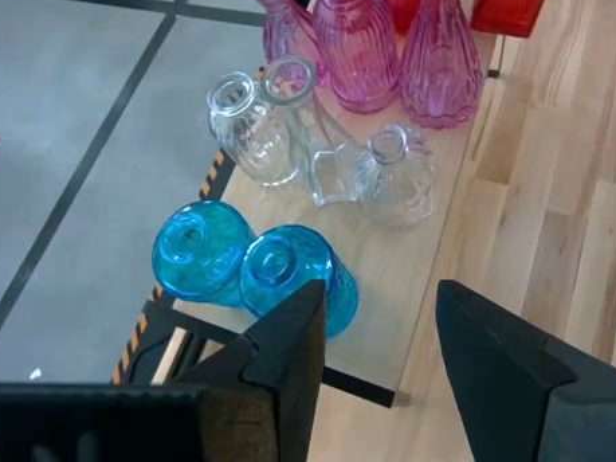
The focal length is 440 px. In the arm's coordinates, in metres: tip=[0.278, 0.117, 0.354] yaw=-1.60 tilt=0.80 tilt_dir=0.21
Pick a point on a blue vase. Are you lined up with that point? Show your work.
Blue vase: at (206, 235)
Spot straight below the gripper: (444, 388)
Error right in the picture ≈ -0.133 m
Error up in the picture ≈ 0.079 m
Picture right, in the arm's axes = (cos(yaw), sin(yaw)) = (cos(-1.60), sin(-1.60)) = (-0.029, -1.000)
Picture up, in the arm's axes = (-sin(yaw), cos(yaw)) = (1.000, -0.029)
Move = error right × picture right + error up × picture up = -0.133 × (-0.029, -1.000) + 0.079 × (1.000, -0.029) = (0.083, 0.131) m
Goal = tip + move = (0.278, 0.117) + (0.083, 0.131) = (0.361, 0.248) m
Length of the move = √(0.083² + 0.131²) = 0.155 m
Lined up (within 0.02 m)? 0.155 ≥ 0.02, so no
